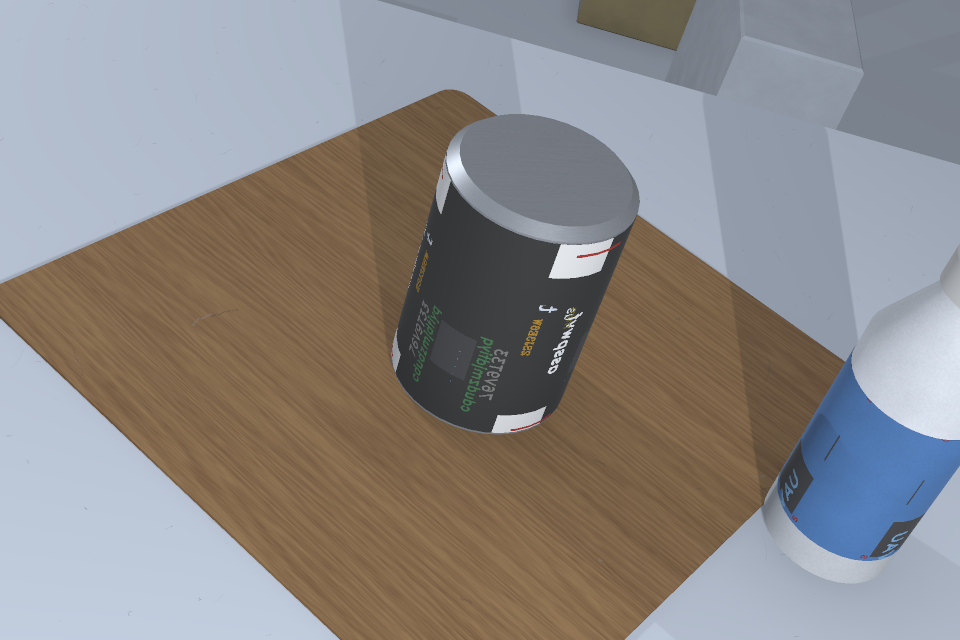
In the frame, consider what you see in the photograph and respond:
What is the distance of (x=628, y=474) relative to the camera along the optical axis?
556 millimetres

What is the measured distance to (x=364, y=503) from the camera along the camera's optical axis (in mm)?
513

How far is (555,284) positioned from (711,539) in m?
0.127

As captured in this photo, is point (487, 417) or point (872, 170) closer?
point (487, 417)

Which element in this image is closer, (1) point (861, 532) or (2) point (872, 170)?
(1) point (861, 532)

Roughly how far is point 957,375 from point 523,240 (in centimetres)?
15.6

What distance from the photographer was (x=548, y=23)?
8.895 feet

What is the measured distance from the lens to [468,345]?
51.9cm

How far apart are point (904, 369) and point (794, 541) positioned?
96 millimetres

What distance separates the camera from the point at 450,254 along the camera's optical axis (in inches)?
19.81

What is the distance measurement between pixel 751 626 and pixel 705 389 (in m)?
0.123

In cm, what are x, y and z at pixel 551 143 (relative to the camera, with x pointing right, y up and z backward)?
(2.7, 6.6, -51.7)

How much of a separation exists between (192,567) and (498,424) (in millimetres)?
135

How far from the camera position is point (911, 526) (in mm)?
525

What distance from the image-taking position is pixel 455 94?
0.727 m

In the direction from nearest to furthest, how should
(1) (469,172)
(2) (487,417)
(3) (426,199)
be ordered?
1. (1) (469,172)
2. (2) (487,417)
3. (3) (426,199)

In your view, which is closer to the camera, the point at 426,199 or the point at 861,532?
the point at 861,532

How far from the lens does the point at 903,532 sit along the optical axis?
52.5cm

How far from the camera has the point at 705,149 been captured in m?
0.750

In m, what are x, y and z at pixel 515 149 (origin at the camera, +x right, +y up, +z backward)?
(0.013, 0.063, -0.508)

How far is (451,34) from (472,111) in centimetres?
7.5

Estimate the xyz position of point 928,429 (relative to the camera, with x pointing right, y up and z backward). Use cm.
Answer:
(15.7, -3.8, -48.2)

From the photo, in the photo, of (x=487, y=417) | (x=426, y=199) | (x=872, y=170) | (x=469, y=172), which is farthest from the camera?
(x=872, y=170)
